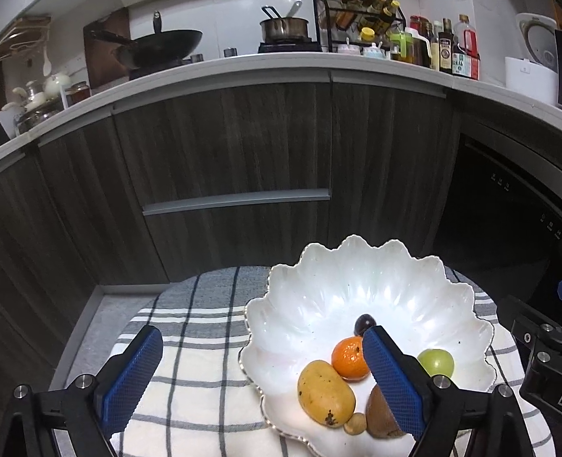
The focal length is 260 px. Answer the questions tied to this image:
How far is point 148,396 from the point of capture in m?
0.226

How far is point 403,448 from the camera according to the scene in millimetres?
149

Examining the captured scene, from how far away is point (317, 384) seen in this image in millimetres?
209

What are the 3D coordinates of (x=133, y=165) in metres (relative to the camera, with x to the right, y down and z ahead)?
(-0.429, -0.198, 0.659)

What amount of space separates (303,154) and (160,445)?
694 millimetres

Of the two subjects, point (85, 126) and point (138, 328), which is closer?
point (138, 328)

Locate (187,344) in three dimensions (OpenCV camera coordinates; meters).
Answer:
(-0.119, 0.148, 0.293)

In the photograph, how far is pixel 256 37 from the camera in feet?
3.042

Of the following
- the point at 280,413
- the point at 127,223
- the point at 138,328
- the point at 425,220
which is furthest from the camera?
the point at 425,220

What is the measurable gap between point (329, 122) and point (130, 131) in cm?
54.4

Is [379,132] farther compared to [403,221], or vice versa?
[403,221]

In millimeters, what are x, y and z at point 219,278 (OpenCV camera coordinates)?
(-97, 79, 394)

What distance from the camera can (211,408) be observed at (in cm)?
22.3

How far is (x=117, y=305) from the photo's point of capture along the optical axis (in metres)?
0.940

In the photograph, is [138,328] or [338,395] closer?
[338,395]

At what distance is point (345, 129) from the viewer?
2.128 ft

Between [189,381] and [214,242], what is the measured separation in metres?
0.604

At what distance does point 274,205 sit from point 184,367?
1.841 feet

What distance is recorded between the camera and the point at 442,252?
2.537ft

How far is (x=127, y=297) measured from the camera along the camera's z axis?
3.196 ft

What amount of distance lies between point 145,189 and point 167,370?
1.980 ft

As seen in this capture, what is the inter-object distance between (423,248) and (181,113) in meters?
0.930

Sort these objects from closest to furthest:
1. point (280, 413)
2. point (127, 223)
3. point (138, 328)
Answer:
point (280, 413) < point (138, 328) < point (127, 223)
